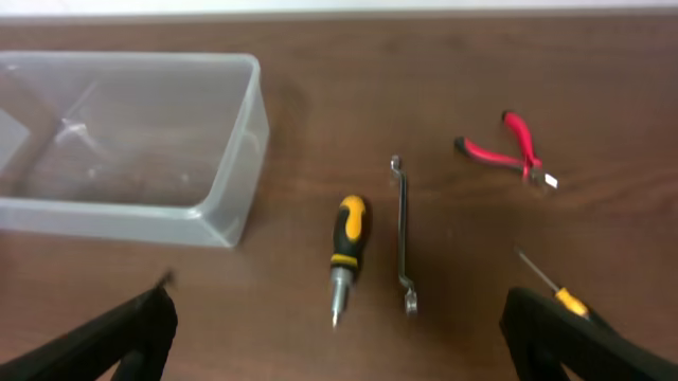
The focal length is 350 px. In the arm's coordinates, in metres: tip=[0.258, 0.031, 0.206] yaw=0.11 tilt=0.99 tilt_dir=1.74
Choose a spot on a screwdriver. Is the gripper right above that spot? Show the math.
Screwdriver: at (350, 237)
Going straight down, the gripper lands at: (357, 373)
Offset right in the image ≈ -0.003 m
Offset up in the image ≈ 0.105 m
Image right, in the arm's axes = (cos(yaw), sin(yaw)) = (cos(0.11), sin(0.11)) = (0.994, 0.110)
Image up, in the arm's axes = (-sin(yaw), cos(yaw)) = (-0.110, 0.994)
Move = offset right × image right + offset up × image up = -0.003 × (0.994, 0.110) + 0.105 × (-0.110, 0.994) = (-0.015, 0.104) m
Target = tip + move = (0.258, 0.031) + (-0.015, 0.104) = (0.243, 0.135) m
Distance to move = √((-0.015)² + 0.104²) = 0.105 m
Lined up (within 0.02 m)? 0.105 ≥ 0.02, so no
